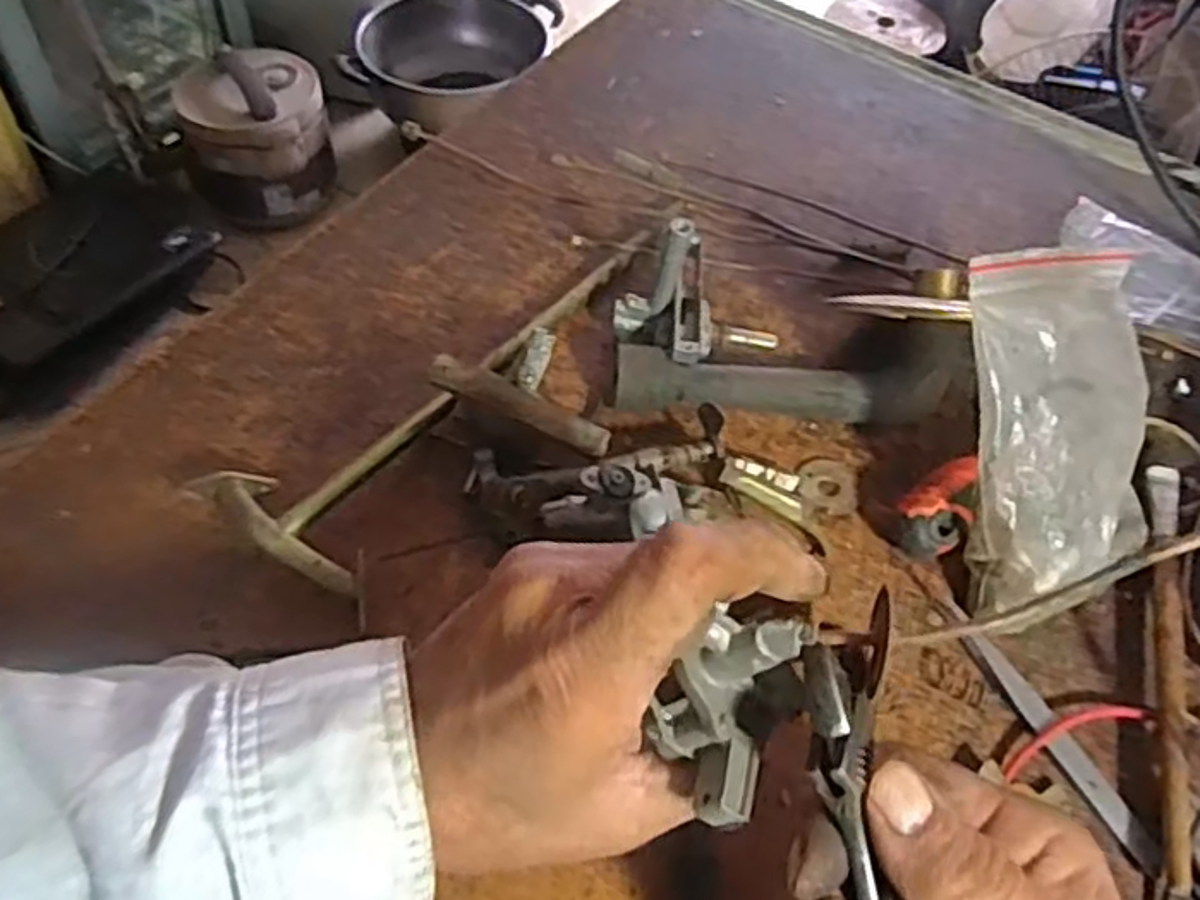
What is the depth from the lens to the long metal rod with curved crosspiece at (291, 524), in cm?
44.6
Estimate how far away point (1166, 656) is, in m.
0.376
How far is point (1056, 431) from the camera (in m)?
0.376
